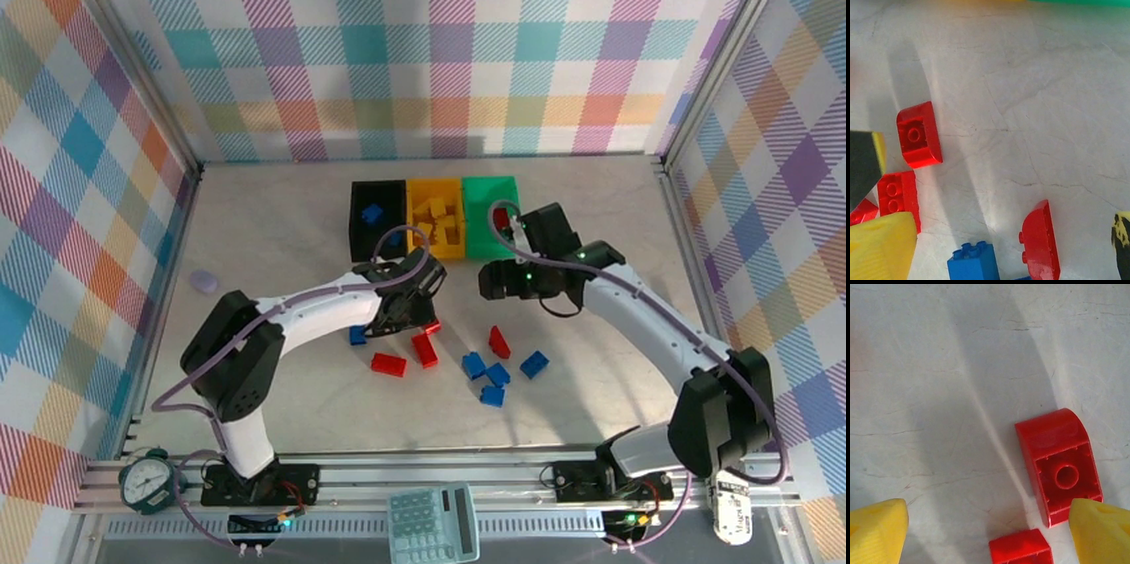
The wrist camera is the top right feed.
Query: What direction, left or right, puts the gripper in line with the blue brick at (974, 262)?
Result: left
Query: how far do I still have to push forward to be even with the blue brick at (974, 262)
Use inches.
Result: 3.0
